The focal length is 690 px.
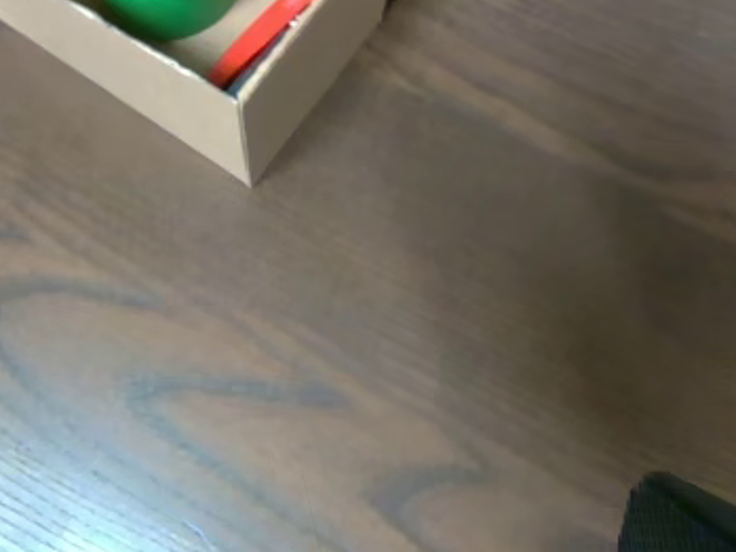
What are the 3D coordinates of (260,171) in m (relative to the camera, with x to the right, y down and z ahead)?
(-0.061, -0.058, 0.377)

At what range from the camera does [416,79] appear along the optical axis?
0.410 metres

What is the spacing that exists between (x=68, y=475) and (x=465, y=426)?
0.205m

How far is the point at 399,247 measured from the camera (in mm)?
384

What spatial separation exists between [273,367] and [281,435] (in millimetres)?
35

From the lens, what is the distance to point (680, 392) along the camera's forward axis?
38.3cm

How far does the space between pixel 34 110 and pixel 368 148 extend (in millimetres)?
194

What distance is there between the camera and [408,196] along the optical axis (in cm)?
39.1

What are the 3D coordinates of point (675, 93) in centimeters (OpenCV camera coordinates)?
(18.1, -10.9, 42.8)

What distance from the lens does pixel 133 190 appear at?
373 mm

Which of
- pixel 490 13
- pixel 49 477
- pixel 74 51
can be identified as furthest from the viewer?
pixel 490 13

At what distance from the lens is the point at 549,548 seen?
35.5 centimetres

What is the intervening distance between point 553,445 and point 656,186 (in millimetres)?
162

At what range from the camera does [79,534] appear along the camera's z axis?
32.7cm

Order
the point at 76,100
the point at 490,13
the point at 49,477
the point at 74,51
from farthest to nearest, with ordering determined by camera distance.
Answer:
the point at 490,13 → the point at 76,100 → the point at 74,51 → the point at 49,477

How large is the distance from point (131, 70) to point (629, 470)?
0.325m

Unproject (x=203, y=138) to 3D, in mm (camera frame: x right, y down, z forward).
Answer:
(-87, -73, 354)

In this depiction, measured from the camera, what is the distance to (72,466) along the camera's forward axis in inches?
13.15

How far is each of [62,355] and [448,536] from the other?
0.722ft

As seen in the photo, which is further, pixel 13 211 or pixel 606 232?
pixel 606 232

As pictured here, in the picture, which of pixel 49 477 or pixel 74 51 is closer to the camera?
pixel 49 477

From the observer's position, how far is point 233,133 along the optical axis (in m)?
0.320

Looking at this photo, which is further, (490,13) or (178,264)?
(490,13)
